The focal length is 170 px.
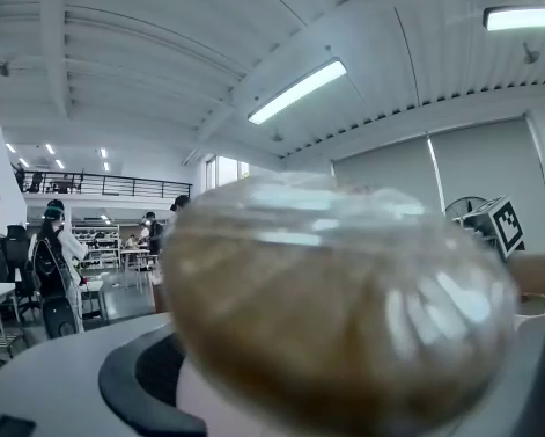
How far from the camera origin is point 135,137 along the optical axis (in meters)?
1.980

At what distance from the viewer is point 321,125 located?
8.796 ft

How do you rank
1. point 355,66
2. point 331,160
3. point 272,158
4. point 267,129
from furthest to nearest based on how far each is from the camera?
point 272,158
point 331,160
point 267,129
point 355,66

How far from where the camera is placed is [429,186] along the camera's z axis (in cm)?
204.9

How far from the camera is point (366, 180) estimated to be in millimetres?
2801

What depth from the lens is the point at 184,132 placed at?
243.5 cm

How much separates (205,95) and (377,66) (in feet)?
6.473

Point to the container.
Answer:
(331, 319)

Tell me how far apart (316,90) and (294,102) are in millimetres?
348

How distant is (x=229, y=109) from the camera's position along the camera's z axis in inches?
75.09

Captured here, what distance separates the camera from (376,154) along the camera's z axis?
2.659 m

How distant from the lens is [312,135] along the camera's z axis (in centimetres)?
297.6

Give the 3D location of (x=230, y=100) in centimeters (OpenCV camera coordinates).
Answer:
(-52.4, -143.5, 187.6)

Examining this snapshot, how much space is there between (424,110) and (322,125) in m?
1.667

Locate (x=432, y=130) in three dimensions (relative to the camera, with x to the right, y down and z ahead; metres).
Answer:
(2.360, -1.331, 1.844)

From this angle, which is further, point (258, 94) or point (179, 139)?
point (179, 139)

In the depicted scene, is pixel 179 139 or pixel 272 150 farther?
pixel 272 150

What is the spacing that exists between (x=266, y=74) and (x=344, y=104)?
1.193m
